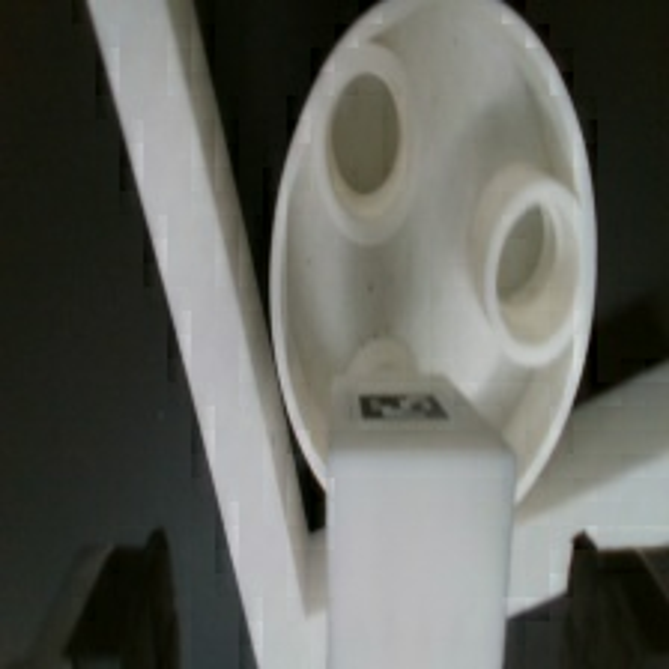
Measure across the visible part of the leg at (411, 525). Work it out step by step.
True size: about 3.4 cm
Opposite edges: (330, 525), (509, 525)
Size in pixels = 509 - 330 = 179 px
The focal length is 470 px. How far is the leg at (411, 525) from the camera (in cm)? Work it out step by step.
Distance = focal length * true size / size in pixels = 470 * 3.4 / 179 = 8.9 cm
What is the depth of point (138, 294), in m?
0.17
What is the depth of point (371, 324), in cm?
17.1
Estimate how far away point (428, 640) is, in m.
0.09
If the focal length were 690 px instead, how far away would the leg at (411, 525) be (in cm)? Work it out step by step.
Distance = focal length * true size / size in pixels = 690 * 3.4 / 179 = 13.1 cm
